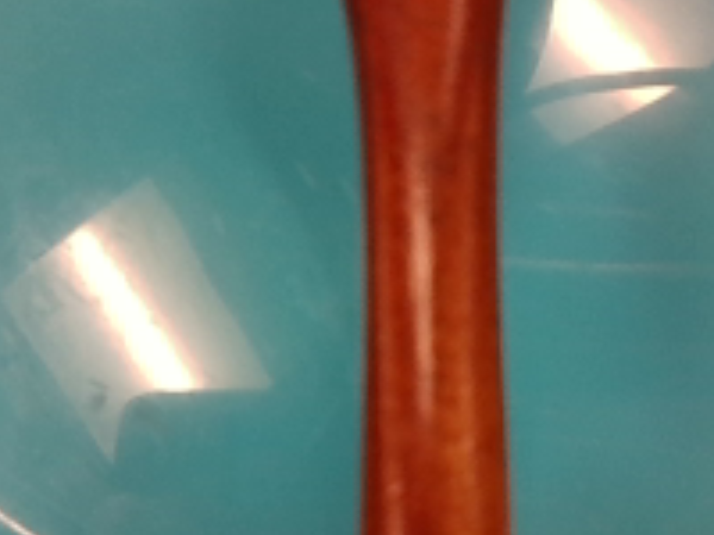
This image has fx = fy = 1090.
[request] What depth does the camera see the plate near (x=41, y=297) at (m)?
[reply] 0.142 m.
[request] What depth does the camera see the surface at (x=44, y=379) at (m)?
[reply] 0.141 m.
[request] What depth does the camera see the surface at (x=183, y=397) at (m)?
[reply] 0.139 m.
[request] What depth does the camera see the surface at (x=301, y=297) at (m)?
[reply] 0.139 m.
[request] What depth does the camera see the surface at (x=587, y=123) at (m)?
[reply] 0.139 m.
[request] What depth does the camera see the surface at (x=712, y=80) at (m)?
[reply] 0.138 m.
